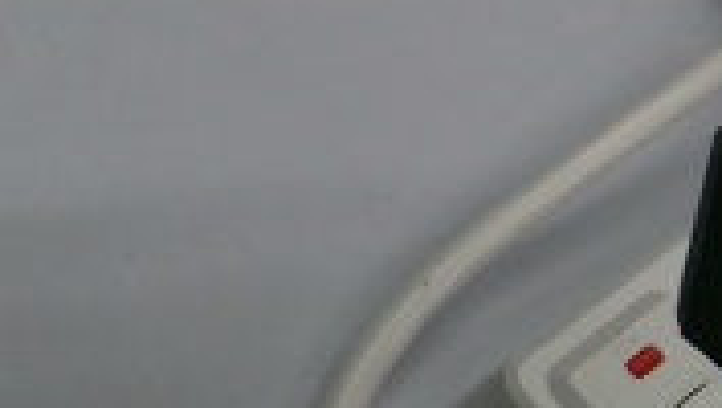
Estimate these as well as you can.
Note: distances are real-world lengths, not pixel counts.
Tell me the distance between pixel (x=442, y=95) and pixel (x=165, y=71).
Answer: Best guess: 60 mm.
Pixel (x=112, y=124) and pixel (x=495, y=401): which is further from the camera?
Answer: Pixel (x=112, y=124) sits farther back.
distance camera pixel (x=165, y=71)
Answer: Estimated at 177 mm.
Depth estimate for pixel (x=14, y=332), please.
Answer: 140 mm from the camera.
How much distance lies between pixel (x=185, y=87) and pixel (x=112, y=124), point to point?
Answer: I'd say 18 mm.
